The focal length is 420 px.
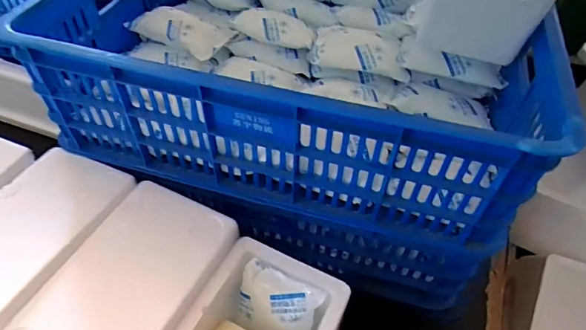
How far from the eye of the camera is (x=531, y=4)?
0.438 metres

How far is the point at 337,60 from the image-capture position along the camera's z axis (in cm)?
59.9

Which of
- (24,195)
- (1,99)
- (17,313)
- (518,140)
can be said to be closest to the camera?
(518,140)

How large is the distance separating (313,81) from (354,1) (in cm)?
14.8

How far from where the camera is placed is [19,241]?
468 millimetres

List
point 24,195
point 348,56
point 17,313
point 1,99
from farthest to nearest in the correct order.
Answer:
point 1,99 > point 348,56 > point 24,195 > point 17,313

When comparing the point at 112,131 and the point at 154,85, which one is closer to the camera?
the point at 154,85

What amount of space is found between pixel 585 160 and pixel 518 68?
327 mm

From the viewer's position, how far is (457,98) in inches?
23.60

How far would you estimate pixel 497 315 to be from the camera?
622mm

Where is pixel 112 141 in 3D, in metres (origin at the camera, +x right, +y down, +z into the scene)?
(-0.235, -0.030, 0.542)

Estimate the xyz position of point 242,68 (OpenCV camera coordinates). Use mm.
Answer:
(-78, -147, 637)

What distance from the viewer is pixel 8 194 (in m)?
0.517

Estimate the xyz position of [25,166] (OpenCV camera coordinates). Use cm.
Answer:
(-35.4, 0.1, 55.2)

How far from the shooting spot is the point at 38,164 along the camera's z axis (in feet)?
1.810

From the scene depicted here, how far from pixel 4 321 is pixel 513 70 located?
65.9 cm

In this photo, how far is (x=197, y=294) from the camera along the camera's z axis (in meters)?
0.448

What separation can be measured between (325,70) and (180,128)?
259mm

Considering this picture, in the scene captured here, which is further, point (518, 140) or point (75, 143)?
point (75, 143)

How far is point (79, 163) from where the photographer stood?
0.546 meters

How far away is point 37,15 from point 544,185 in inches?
35.32

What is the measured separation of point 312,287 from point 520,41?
1.228 ft

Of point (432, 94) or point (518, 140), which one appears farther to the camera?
point (432, 94)
